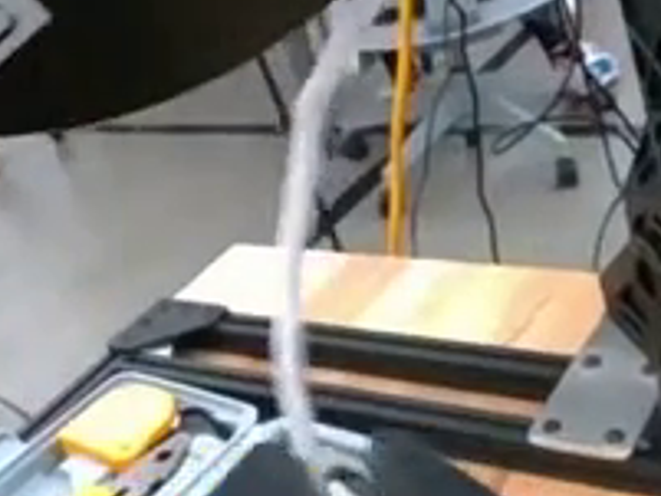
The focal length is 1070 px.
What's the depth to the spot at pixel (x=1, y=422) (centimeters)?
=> About 212 centimeters.
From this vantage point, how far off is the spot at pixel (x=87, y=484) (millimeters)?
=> About 568 millimeters.
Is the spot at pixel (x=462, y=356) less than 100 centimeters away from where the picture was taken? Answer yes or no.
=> Yes.
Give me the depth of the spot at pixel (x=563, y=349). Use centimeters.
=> About 61 centimeters.
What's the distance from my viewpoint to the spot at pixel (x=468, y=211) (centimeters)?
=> About 243 centimeters.
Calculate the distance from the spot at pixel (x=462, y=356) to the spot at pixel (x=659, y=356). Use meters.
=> About 0.15 meters.
